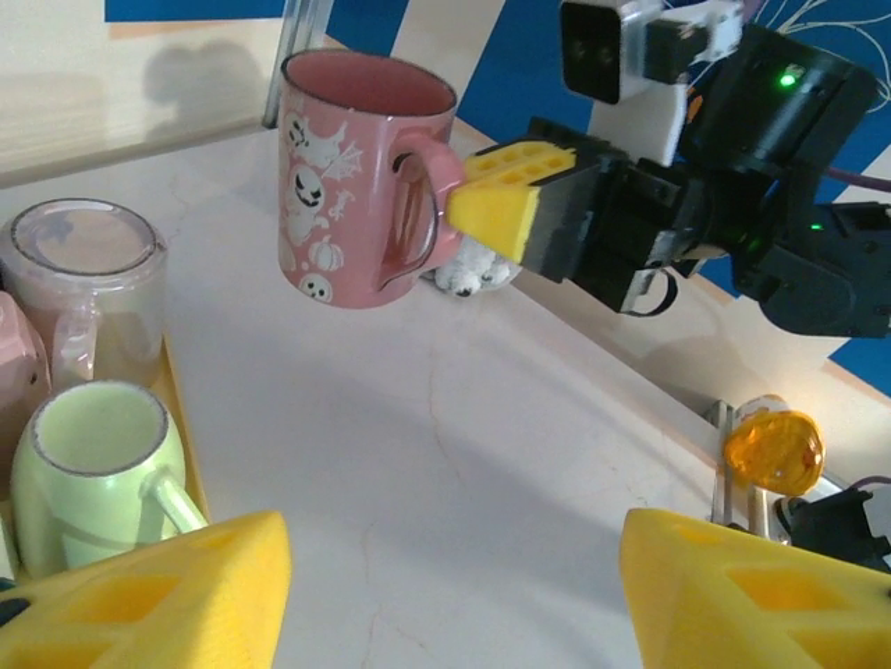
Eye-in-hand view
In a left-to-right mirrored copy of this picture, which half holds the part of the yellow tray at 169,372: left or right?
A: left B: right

B

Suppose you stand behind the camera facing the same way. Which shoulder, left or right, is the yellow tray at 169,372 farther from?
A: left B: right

B

